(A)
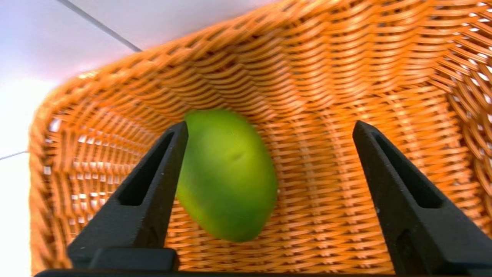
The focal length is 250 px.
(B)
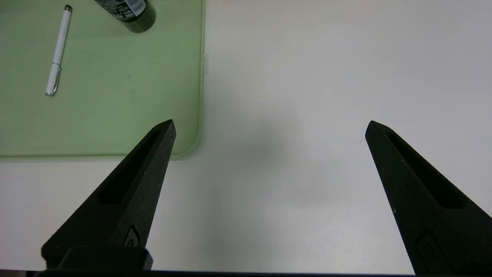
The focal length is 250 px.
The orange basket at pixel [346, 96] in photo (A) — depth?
It's about 6.9 in away.
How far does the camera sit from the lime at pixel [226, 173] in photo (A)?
It's roughly 5.8 in from the lens.
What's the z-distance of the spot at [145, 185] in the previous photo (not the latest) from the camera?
It's 3.6 in away.
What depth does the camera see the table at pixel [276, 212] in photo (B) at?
11.6 in or so.
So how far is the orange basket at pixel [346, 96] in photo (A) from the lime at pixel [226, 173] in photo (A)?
Straight line: 3.9 in.
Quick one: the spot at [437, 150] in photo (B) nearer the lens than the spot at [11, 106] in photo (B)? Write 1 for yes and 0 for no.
1
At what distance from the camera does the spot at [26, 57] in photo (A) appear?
Depth: 5.1 in.
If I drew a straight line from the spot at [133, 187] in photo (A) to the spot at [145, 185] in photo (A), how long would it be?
Just about 0.2 in.
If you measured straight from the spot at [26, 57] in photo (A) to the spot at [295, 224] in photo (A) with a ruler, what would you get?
My estimate is 7.5 in.
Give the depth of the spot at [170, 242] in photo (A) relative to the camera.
The camera is 8.0 in from the spot at [170, 242] in photo (A).
